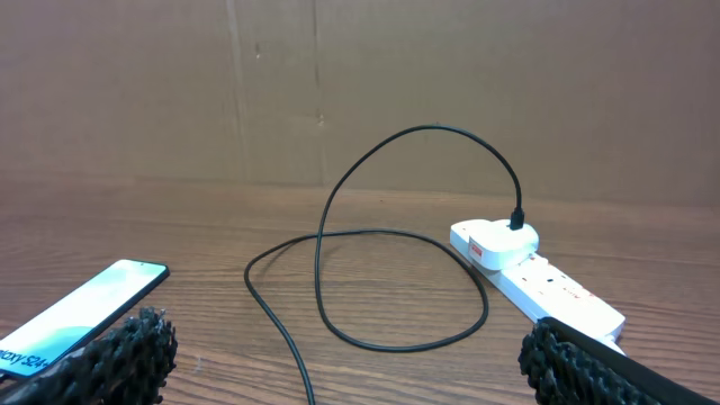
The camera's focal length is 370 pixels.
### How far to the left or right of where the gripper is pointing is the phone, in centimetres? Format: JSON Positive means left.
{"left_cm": 27.4}

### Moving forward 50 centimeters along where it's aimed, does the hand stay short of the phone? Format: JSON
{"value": false}

